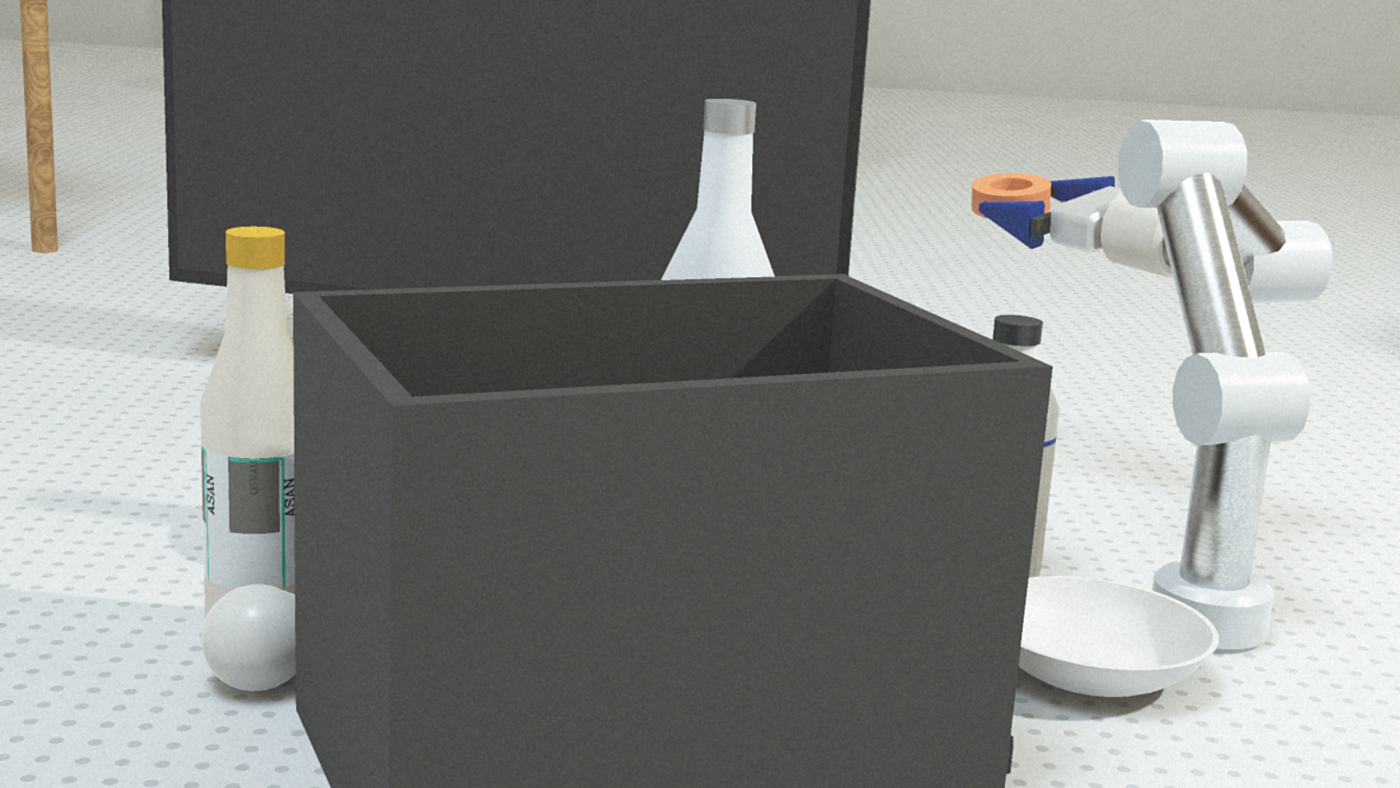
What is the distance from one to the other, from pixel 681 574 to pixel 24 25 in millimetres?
1429

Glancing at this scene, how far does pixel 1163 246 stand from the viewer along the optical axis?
118.1cm

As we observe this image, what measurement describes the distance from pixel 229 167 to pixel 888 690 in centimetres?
88.2

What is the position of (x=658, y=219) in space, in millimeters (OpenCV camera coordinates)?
(-33, -139, 1382)

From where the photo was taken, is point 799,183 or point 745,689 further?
point 799,183

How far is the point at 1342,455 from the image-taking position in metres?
1.449

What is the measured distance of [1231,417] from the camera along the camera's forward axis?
0.993m

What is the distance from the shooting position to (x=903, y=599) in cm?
77.8

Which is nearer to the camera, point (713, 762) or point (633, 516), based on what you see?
point (633, 516)

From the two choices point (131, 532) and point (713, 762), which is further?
point (131, 532)

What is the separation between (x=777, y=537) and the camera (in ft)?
2.437

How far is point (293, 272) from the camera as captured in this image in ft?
4.803

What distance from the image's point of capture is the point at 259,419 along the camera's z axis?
91.4cm

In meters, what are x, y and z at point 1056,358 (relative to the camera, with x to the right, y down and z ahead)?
(0.354, -0.035, 1.722)

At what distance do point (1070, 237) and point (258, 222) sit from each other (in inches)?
26.65

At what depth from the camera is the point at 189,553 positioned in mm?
1092

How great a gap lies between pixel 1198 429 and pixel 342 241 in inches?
29.41

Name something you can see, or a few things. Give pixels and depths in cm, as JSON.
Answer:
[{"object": "bottle", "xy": [250, 427], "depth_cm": 91.4}, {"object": "monitor", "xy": [501, 134], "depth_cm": 139.3}]
